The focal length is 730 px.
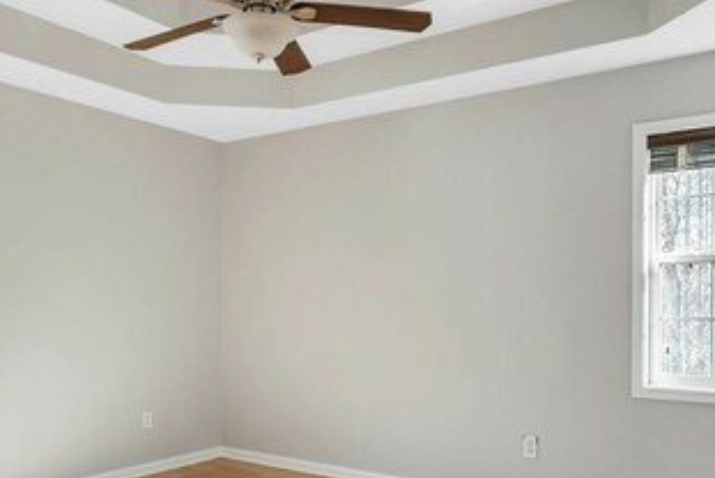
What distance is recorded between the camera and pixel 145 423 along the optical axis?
16.5 ft

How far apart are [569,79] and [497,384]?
6.02 ft

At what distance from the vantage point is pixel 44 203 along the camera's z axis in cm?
445

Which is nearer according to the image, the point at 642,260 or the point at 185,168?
the point at 642,260

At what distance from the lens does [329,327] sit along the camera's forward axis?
519cm

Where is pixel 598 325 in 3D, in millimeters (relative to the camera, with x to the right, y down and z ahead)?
(1343, 496, 4144)

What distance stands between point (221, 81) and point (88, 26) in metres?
0.99

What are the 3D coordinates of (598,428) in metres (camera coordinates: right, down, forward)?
(1.34, 1.07, 4.08)

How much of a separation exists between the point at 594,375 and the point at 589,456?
456 millimetres

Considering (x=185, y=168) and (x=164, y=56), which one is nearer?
(x=164, y=56)

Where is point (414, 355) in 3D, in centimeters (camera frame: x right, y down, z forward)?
(37, 78, 480)

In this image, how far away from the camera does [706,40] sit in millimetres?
3779

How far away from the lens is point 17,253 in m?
4.27

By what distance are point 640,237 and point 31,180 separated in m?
3.55

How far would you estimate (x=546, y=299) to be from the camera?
4328 mm

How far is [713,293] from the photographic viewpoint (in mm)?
3953

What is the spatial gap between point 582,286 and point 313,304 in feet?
6.33

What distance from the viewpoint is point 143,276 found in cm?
509

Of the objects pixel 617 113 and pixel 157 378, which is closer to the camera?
pixel 617 113

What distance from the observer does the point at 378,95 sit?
464 cm

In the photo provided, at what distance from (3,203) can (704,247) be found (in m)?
3.94
